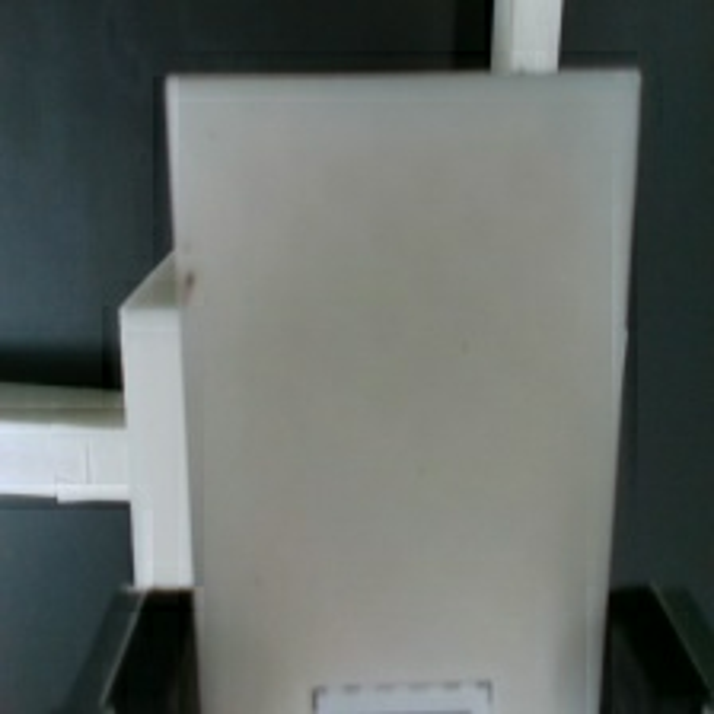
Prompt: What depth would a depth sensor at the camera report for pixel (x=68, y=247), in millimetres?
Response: Pixel (x=68, y=247) has a depth from the camera of 248 millimetres.

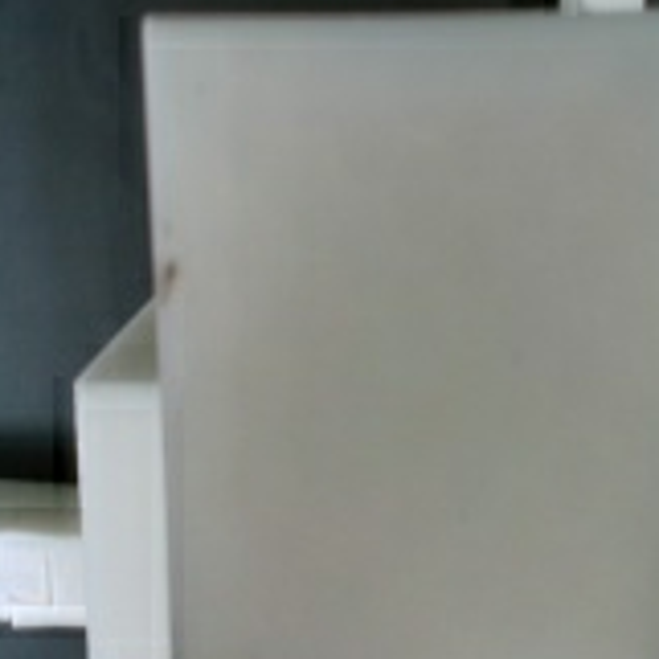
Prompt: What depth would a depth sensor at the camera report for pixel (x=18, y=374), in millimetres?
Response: Pixel (x=18, y=374) has a depth from the camera of 271 millimetres.

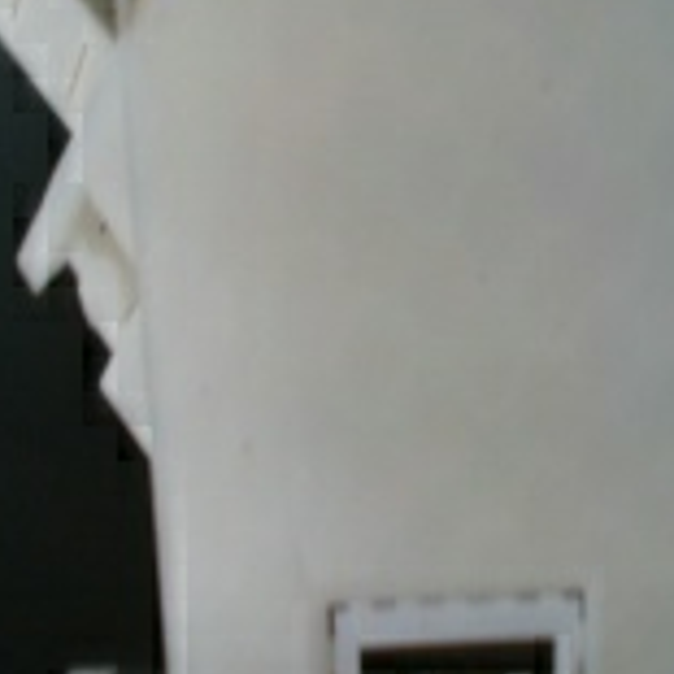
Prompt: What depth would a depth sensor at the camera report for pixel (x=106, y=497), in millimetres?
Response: Pixel (x=106, y=497) has a depth from the camera of 269 millimetres.

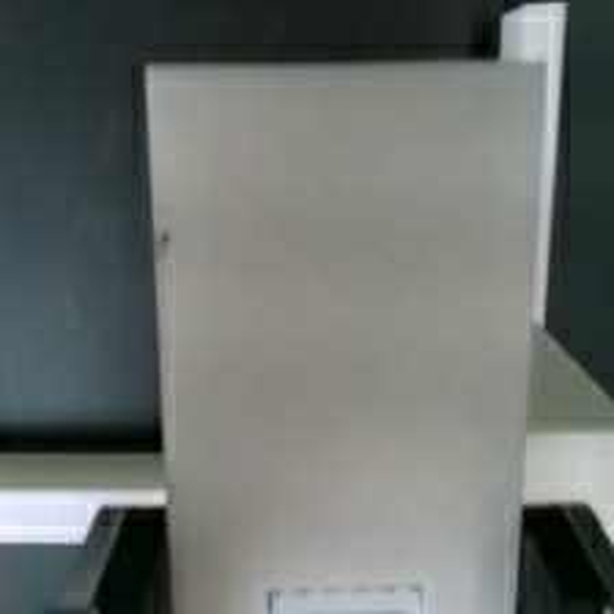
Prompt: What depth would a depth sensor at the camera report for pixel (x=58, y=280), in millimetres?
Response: Pixel (x=58, y=280) has a depth from the camera of 275 millimetres.

